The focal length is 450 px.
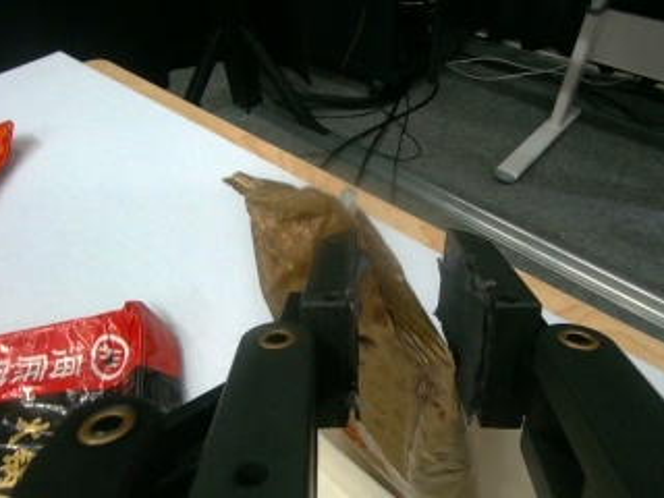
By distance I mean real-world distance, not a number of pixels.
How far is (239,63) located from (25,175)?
1271 mm

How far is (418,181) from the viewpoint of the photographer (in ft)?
4.619

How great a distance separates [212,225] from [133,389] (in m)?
0.160

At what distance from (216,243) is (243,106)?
4.809 ft

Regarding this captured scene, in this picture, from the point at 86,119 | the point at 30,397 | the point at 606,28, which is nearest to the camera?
the point at 30,397

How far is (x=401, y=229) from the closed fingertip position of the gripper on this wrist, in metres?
0.266

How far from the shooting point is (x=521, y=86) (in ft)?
5.732

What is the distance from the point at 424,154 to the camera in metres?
1.494

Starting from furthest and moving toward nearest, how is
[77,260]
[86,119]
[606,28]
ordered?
[606,28], [86,119], [77,260]

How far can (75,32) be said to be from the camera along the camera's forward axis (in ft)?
4.023

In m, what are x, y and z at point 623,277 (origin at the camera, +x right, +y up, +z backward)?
(0.754, -0.073, -1.121)

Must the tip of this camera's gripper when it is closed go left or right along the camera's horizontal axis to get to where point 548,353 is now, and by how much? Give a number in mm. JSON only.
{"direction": "right", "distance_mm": 17}

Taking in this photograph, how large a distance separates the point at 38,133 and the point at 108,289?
0.256 metres

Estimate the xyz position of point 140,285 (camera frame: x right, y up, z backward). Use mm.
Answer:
(-143, -27, -345)

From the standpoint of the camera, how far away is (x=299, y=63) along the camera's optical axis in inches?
59.63

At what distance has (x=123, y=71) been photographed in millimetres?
617

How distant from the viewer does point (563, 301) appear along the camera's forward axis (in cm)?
32.2

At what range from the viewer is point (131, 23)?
1.347m

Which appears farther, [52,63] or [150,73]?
[150,73]

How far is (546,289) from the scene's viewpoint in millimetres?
330

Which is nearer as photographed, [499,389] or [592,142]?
[499,389]

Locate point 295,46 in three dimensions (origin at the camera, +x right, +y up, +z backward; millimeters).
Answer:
(-116, 660, -1474)

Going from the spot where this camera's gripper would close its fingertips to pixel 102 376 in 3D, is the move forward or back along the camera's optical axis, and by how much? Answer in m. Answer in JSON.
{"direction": "forward", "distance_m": 0.167}

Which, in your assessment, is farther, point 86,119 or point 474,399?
point 86,119

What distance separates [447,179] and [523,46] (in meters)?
0.966

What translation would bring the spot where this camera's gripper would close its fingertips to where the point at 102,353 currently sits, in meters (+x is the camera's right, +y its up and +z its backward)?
(-0.155, -0.058, -0.172)

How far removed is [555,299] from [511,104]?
60.98 inches
